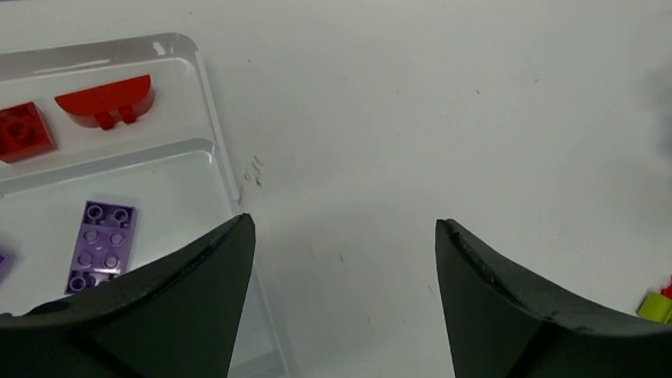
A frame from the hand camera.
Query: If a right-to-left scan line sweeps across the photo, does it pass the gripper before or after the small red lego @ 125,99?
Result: before
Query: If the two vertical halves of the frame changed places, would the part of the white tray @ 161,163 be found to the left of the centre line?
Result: no
